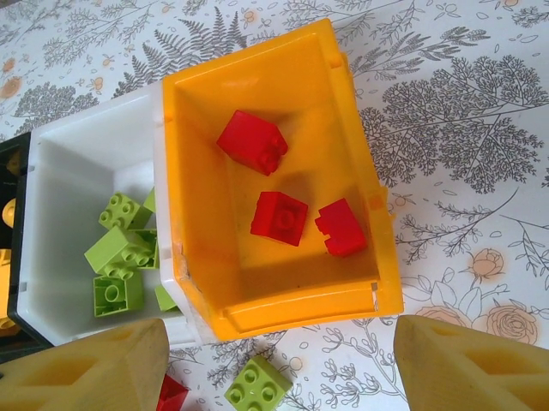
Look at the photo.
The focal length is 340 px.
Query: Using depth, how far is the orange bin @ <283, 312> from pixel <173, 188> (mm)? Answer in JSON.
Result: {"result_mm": 102}
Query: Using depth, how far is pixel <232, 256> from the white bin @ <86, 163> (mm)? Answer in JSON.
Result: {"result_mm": 162}
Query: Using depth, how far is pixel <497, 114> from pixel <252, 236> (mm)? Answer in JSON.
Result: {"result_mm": 199}
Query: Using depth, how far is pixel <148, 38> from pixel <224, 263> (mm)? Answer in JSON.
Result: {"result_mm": 278}
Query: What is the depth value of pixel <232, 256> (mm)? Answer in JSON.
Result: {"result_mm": 250}
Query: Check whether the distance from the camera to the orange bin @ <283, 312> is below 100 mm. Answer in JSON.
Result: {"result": false}
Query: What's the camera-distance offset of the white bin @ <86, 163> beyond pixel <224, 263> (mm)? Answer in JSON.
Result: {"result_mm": 61}
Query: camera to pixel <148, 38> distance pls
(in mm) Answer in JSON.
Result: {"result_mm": 363}
